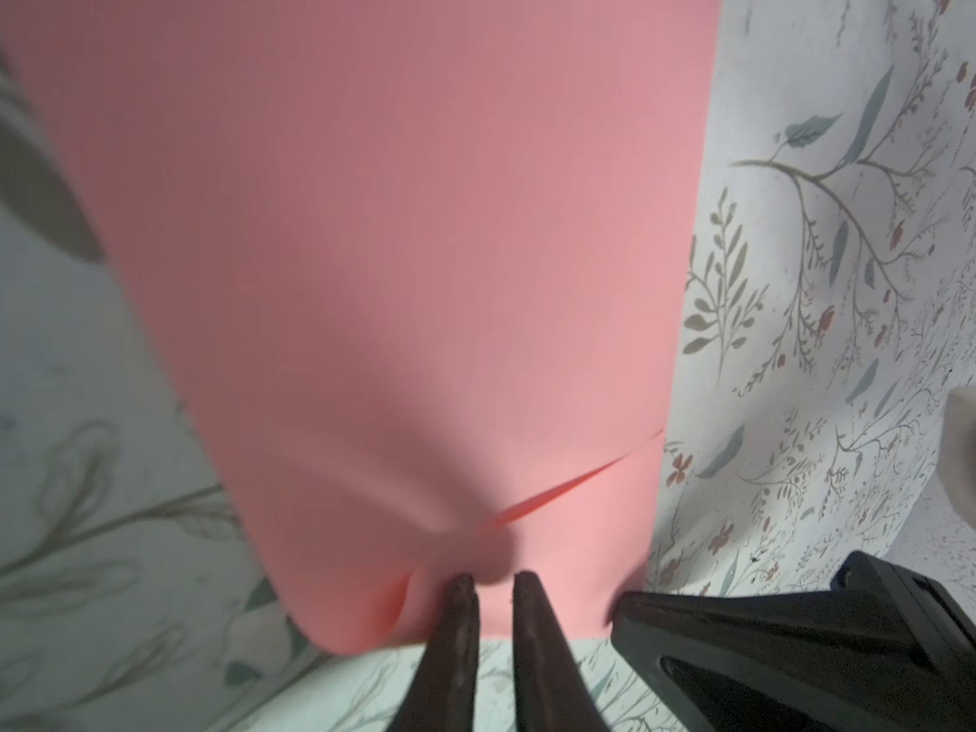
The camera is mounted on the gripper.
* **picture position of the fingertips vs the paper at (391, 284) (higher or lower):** Lower
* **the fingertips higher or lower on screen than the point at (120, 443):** Lower
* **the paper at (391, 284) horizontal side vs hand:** Left
